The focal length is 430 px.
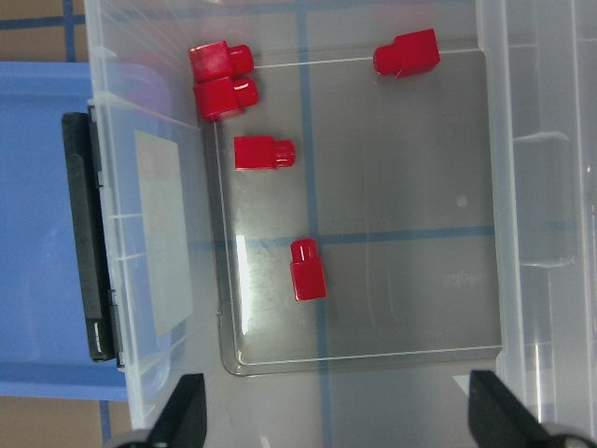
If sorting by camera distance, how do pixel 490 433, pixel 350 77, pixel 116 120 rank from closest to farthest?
pixel 490 433
pixel 116 120
pixel 350 77

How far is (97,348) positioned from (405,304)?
11.37 inches

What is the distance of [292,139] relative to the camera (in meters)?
0.439

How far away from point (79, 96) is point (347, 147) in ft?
0.915

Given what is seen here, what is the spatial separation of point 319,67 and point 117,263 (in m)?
0.274

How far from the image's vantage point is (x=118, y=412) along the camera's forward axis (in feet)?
1.523

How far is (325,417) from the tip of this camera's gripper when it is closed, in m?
0.330

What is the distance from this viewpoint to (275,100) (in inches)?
17.17

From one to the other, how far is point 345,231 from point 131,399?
0.811 feet

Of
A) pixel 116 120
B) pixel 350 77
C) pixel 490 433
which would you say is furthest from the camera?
pixel 350 77

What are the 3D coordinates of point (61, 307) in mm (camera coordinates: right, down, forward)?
(-254, 87, 457)

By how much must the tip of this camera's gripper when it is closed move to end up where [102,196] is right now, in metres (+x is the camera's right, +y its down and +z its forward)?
(-0.146, -0.077, 0.130)

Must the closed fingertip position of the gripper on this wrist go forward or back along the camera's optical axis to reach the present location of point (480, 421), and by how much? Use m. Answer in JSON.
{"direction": "back", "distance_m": 0.025}

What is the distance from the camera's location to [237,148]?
40.5cm

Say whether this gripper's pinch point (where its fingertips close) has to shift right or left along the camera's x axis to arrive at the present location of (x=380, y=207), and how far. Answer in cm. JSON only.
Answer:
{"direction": "right", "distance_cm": 6.8}

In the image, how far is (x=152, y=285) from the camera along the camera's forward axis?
12.34 inches

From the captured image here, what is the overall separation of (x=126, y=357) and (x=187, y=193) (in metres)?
0.157

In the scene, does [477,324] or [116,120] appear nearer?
[116,120]

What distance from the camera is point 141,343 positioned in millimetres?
295

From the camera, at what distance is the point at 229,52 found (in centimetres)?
40.5

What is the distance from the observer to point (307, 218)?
1.457 feet

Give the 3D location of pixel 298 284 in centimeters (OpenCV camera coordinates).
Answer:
(-0.3, 5.6, 41.3)

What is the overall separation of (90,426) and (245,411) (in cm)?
17.0

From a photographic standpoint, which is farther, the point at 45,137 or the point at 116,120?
the point at 45,137

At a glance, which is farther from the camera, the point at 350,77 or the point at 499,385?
the point at 350,77

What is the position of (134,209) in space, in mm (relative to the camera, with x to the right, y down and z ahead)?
(-113, -11, 295)

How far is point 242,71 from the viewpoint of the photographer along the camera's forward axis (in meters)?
0.413
